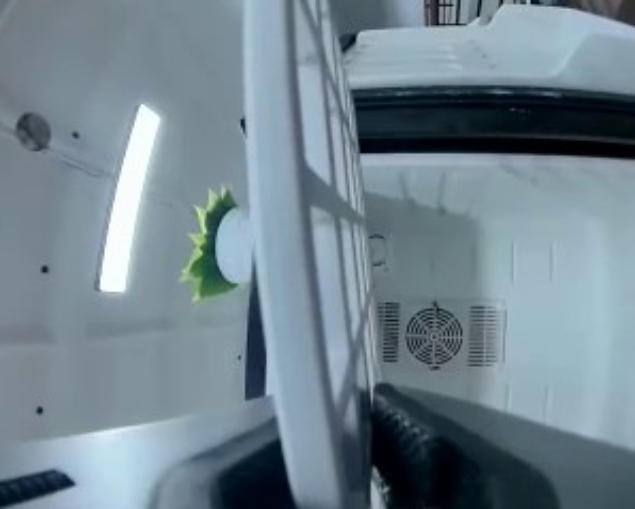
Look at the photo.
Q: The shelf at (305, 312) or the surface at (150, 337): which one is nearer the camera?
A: The shelf at (305, 312).
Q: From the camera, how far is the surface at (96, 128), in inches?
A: 92.6 in.
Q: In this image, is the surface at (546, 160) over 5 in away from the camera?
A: Yes.
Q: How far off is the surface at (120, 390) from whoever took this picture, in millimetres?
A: 2731 mm.
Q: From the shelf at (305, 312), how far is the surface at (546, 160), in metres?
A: 0.281 m.
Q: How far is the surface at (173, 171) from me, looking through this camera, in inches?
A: 129.0 in.
